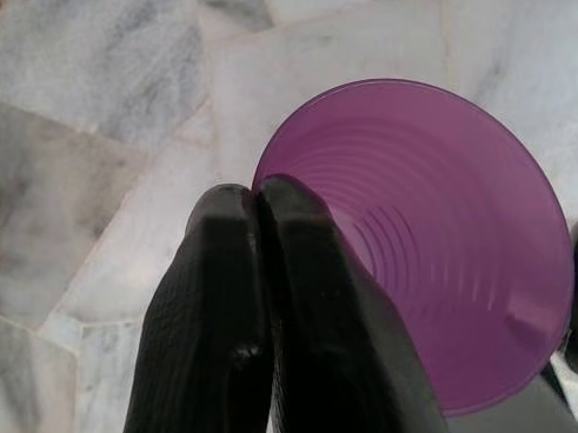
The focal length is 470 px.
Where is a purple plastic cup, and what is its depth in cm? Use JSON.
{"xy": [443, 204], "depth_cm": 13.9}
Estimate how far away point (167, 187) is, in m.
0.70
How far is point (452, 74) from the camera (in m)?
0.63
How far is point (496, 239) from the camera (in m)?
0.13
